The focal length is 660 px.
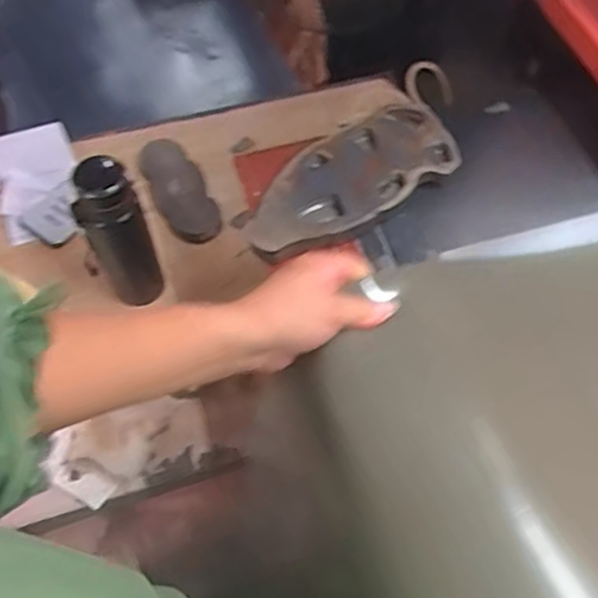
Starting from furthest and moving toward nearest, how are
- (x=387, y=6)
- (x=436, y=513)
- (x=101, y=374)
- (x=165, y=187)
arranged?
(x=387, y=6)
(x=165, y=187)
(x=436, y=513)
(x=101, y=374)

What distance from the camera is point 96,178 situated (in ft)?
2.579

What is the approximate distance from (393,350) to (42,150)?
89.4 centimetres

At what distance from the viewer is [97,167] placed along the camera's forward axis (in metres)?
0.802

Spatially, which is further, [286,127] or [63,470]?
[286,127]

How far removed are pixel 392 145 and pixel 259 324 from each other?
0.313 meters

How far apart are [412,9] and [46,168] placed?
775 millimetres

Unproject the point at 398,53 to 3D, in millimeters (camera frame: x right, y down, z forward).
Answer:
(213, -524, 1426)

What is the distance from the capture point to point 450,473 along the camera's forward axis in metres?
0.484

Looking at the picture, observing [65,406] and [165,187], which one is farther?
[165,187]

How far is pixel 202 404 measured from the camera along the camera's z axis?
890mm

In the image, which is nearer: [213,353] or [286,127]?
[213,353]

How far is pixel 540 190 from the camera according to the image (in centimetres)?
71.5

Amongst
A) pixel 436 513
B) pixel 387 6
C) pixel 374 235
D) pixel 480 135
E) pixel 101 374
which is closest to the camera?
pixel 101 374

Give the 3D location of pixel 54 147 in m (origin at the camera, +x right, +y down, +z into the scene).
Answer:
(-0.415, -0.257, 1.157)

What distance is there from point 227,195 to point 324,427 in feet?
2.092

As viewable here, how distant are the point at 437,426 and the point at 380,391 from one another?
51mm

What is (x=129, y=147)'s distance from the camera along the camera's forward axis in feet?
3.687

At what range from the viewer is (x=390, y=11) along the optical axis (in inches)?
55.54

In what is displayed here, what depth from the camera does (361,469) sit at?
1.595 ft

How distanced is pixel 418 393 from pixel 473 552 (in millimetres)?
130

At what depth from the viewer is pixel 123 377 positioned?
1.432 ft

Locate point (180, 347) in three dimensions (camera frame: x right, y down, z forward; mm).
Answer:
(-78, 32, 440)
